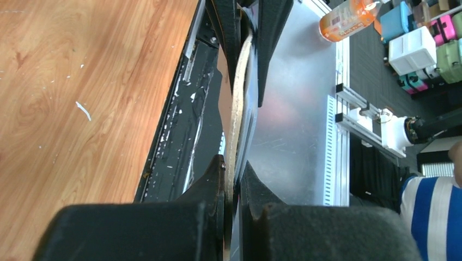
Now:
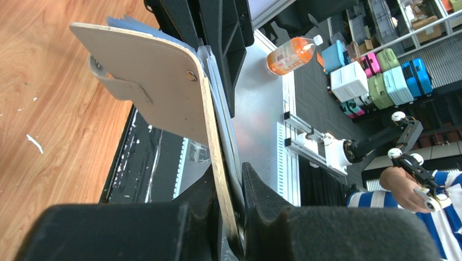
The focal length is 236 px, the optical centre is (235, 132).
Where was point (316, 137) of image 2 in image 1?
[372, 113]
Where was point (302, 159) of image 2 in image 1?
[354, 137]
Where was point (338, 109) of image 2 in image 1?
[394, 83]
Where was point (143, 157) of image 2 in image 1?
[185, 128]
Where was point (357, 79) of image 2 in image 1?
[423, 47]
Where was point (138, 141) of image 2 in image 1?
[180, 111]
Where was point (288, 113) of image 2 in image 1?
[341, 85]
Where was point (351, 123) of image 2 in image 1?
[409, 100]
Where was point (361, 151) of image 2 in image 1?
[427, 131]
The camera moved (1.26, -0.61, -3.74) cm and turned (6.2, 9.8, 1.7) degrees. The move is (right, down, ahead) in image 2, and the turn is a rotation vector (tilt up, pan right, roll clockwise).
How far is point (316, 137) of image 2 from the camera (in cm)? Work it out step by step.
Same point in image 1: (372, 113)
Lens distortion: small
Without the rotation = (372, 113) rotated by (-6.2, -9.8, -1.7) degrees = (322, 136)
Parallax in x = 322 - 316 = 6 px, too small to triangulate
Estimated depth ≈ 98.9 cm
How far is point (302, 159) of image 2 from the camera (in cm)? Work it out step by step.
Same point in image 1: (354, 137)
Lens distortion: small
Without the rotation = (354, 137) rotated by (-6.2, -9.8, -1.7) degrees = (308, 159)
Parallax in x = 308 - 302 = 6 px, too small to triangulate
Estimated depth ≈ 93.2 cm
